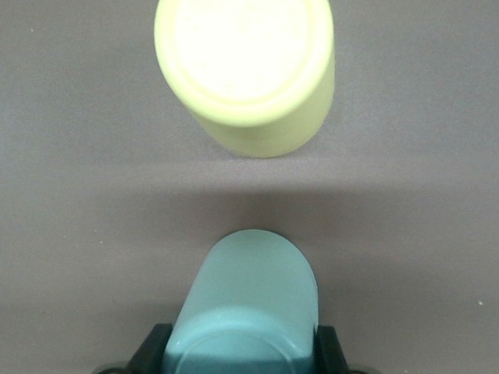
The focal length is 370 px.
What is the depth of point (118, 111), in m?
0.197
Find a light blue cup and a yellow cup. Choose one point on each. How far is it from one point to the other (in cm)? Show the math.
Light blue cup: pixel (238, 370), depth ≈ 12.4 cm
Yellow cup: pixel (244, 50), depth ≈ 11.0 cm
Gap in the image plane ≈ 10.3 cm
Depth gap = 12.4 − 11.0 = 1.4 cm
Straight-line distance = √(gap in the image plane² + depth gap²) = √(10.3² + 1.4²) = 10.4 cm
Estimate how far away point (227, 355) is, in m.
0.123
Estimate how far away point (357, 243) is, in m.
0.202
